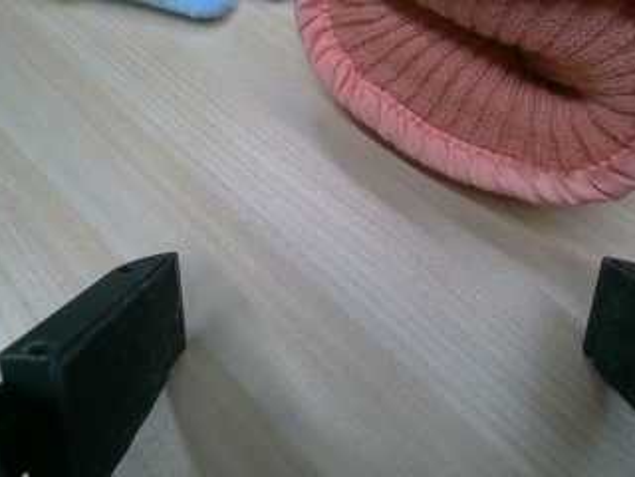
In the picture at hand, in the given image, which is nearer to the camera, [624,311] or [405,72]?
[624,311]

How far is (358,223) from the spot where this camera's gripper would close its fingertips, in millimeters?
13

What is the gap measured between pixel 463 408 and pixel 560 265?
0.04 meters

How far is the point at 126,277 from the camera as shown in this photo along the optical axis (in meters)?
0.07

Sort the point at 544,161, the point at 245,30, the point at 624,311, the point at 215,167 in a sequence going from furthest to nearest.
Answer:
the point at 245,30 → the point at 215,167 → the point at 544,161 → the point at 624,311

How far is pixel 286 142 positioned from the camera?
0.412ft

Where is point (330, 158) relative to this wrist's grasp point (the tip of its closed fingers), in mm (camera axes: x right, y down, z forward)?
(-11, -31, 10)

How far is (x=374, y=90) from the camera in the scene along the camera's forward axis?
0.11 meters

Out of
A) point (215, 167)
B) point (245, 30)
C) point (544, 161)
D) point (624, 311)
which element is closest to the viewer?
point (624, 311)

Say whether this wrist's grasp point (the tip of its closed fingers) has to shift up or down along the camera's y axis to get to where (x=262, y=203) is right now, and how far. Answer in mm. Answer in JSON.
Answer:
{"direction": "up", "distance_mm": 18}

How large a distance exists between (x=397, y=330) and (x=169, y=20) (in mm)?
131

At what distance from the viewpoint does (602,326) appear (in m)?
0.08

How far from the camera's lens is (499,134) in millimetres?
100

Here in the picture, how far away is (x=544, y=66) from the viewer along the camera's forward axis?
0.09 metres

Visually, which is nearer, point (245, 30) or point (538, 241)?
point (538, 241)

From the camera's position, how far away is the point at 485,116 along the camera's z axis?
0.10 metres

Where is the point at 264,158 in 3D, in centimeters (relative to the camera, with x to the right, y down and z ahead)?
(-1.5, -2.3, 12.3)

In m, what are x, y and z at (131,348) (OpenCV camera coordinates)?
(-0.029, 0.017, 0.069)

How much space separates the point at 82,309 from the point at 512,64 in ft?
0.33

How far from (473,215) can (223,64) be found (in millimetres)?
92

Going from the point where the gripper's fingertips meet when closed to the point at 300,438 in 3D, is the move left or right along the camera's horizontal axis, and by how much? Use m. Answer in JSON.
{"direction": "left", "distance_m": 0.018}

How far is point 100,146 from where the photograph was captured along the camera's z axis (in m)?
0.13

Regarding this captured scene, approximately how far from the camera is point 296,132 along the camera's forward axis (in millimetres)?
127

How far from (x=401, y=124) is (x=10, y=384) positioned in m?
0.09

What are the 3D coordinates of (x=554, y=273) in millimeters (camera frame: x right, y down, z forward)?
(59, 9, 103)

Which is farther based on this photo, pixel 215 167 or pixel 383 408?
pixel 215 167

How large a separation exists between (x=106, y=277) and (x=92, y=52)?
0.11m
